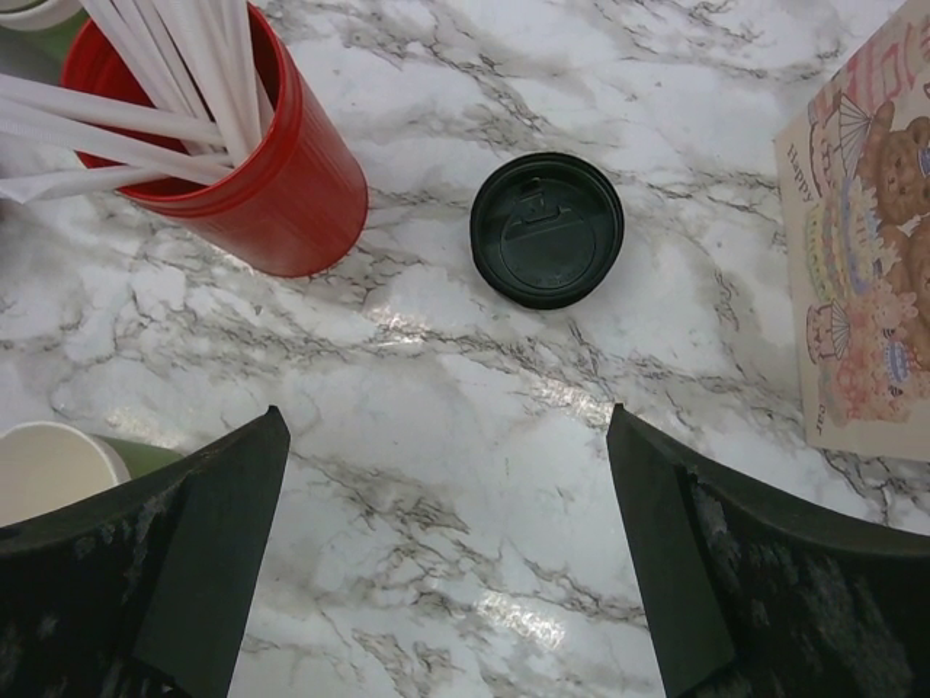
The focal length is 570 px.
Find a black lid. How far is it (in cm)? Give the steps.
Position in the image: (547, 214)
Opposite edges: (511, 297), (579, 160)
Span in pixels = √((579 − 511)² + (297 − 160)²) = 153 px
Real span ≈ 9.4 cm
Distance = focal length × real span / span in pixels = 570 × 9.4 / 153 = 35.0 cm
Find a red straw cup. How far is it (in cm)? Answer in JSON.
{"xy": [288, 211], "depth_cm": 29.9}
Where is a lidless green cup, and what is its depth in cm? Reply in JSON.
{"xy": [50, 25], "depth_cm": 32.2}
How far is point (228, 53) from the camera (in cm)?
26.5
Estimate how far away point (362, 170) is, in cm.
40.2
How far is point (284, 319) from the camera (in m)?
0.40
